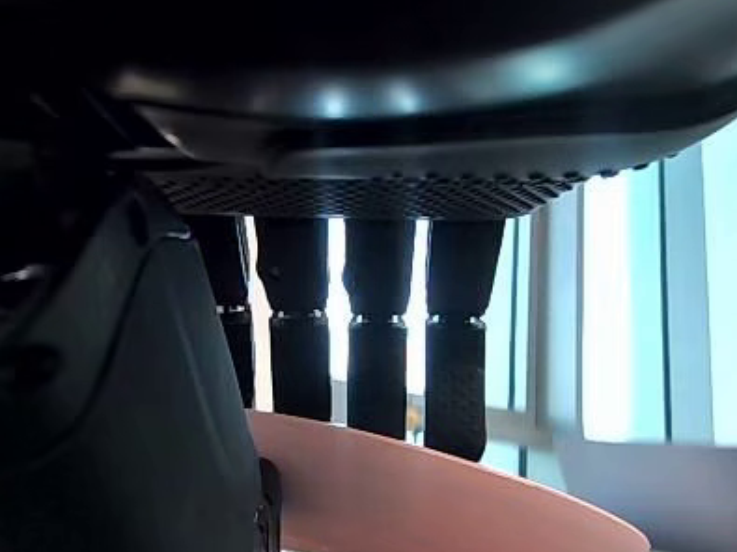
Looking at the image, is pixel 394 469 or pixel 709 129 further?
pixel 394 469

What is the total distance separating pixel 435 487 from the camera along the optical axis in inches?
4.05

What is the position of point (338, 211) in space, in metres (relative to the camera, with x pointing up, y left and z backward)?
(0.012, 0.006, -0.103)

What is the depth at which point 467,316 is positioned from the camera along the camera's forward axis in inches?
5.30

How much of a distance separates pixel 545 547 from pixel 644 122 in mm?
83

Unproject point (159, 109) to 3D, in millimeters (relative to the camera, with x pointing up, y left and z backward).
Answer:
(16, 20, -55)

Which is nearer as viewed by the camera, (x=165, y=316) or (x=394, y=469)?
(x=165, y=316)

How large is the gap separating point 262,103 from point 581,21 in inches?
1.18

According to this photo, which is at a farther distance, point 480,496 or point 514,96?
point 480,496

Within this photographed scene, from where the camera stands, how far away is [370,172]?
0.221ft

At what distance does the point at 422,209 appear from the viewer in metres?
0.10

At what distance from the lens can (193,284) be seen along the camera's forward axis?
62 mm

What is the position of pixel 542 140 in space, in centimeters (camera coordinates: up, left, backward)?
(1.5, -1.9, -6.3)

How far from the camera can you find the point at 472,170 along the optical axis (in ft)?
0.24

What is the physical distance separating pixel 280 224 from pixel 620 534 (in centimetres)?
9.4

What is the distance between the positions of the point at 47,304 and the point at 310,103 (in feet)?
0.10

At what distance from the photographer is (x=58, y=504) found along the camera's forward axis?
50 mm

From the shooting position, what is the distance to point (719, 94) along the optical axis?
0.06 m

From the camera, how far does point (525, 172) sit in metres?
0.07

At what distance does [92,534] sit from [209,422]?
1.5cm
